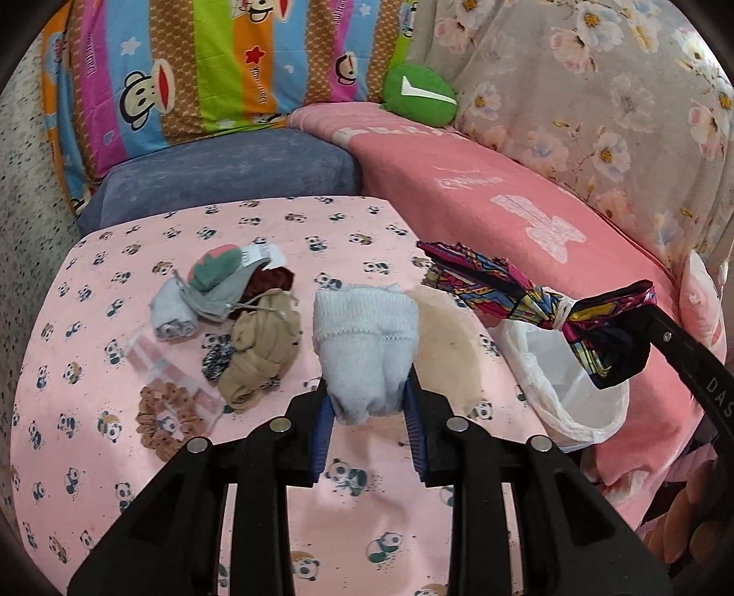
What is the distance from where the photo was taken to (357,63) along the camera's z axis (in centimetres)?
84.6

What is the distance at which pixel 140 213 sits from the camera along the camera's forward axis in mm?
428

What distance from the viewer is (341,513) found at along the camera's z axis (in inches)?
7.02

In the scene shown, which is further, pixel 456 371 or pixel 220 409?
pixel 456 371

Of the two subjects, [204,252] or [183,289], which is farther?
[204,252]

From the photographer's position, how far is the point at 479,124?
1001 millimetres

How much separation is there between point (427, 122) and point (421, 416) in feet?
4.281

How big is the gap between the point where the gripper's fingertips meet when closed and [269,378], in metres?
0.134

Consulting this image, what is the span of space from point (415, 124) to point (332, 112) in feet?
1.080

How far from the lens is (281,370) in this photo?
26.1 centimetres

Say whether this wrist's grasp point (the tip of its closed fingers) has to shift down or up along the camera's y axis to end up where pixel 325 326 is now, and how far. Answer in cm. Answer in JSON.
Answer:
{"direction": "up", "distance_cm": 2.4}

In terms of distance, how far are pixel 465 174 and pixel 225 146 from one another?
2.316 feet

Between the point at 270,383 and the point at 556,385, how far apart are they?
0.519m

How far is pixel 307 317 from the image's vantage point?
1.018 feet

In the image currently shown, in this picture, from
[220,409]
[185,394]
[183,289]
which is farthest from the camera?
[183,289]

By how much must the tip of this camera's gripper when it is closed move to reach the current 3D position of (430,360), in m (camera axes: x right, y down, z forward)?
(0.067, 0.032, 0.163)

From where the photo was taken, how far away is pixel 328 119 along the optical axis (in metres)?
0.821

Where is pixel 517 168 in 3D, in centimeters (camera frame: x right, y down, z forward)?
(56.3, -48.9, 87.4)

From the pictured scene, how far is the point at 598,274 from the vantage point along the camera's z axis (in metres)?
0.453

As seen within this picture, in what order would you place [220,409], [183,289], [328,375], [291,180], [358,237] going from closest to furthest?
[328,375], [220,409], [183,289], [358,237], [291,180]

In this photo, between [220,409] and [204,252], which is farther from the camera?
[204,252]

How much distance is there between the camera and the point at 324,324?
104mm

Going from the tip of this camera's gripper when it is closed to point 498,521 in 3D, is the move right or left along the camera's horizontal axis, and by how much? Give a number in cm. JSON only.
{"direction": "right", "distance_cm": 2.7}

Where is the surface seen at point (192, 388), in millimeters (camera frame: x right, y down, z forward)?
(-169, 87, 224)

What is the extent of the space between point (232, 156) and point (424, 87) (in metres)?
0.893

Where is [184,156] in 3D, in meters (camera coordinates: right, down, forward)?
(-0.537, -0.416, 0.622)

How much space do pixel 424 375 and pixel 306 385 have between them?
0.392 feet
